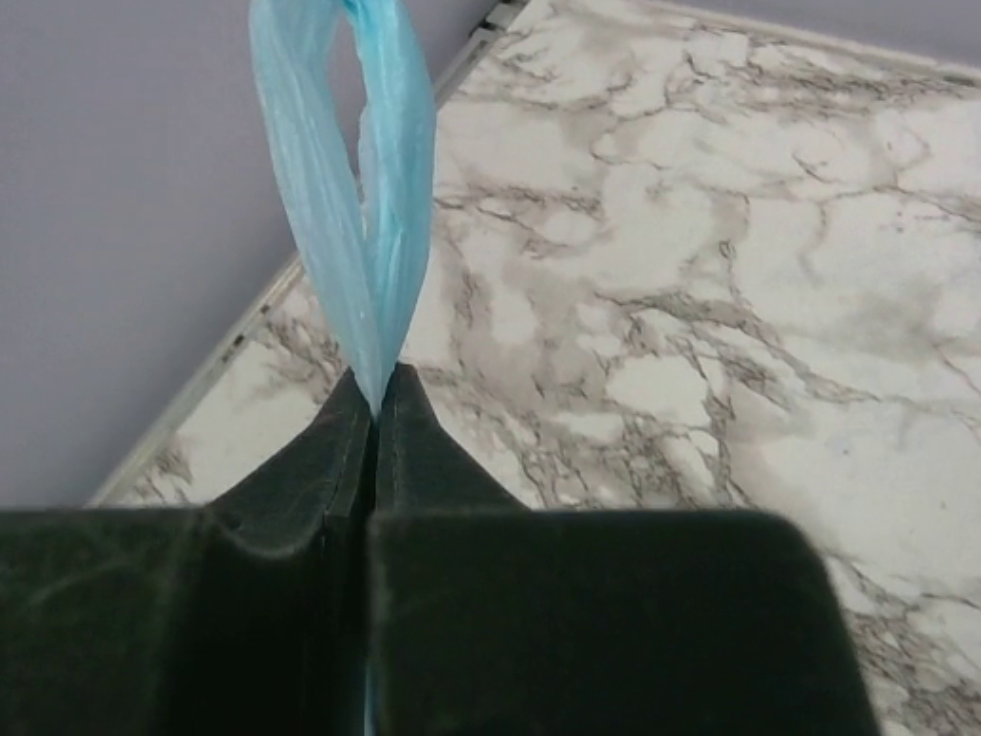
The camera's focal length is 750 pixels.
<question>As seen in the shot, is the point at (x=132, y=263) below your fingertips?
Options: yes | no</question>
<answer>no</answer>
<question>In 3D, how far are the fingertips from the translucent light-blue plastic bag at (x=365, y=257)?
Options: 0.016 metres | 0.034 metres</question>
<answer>0.034 metres</answer>
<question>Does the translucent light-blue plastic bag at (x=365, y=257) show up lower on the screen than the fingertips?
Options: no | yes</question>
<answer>no</answer>
